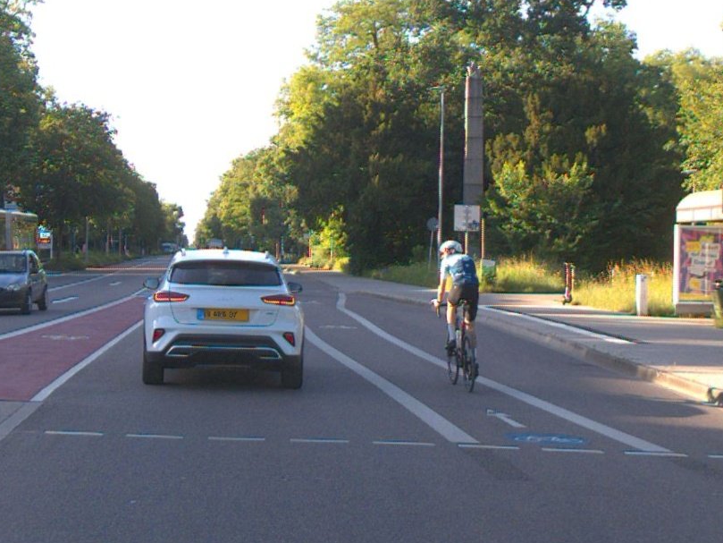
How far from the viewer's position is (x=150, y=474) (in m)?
9.77

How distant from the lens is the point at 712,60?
184 feet

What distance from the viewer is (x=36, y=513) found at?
27.3 feet

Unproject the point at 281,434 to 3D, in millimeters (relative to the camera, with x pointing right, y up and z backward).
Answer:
(-676, -1303, -12124)

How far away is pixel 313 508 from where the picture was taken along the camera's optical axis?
28.7 ft

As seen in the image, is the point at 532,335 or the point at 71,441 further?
the point at 532,335

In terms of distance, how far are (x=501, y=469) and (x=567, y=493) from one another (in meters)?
1.03

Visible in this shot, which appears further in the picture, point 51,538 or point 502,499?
point 502,499

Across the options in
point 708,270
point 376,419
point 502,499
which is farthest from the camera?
point 708,270

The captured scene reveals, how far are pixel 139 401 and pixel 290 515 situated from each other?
617 centimetres

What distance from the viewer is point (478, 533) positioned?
808 centimetres

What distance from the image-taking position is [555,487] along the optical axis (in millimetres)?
9948

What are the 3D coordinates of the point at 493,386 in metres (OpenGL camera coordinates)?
(1.57, -1.31, -17.45)

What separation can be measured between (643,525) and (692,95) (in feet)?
169

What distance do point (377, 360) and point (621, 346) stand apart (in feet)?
16.0

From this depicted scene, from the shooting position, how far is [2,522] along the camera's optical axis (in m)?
7.94

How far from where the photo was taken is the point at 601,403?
15.9 m

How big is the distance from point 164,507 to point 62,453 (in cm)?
240

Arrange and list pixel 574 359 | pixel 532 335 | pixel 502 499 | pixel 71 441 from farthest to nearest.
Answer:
pixel 532 335 > pixel 574 359 > pixel 71 441 > pixel 502 499

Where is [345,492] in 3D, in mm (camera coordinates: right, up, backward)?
(-106, -1338, -9214)

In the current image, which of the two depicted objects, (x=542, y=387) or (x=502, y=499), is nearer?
(x=502, y=499)

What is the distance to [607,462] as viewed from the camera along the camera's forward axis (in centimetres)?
1123

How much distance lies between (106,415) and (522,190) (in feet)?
225
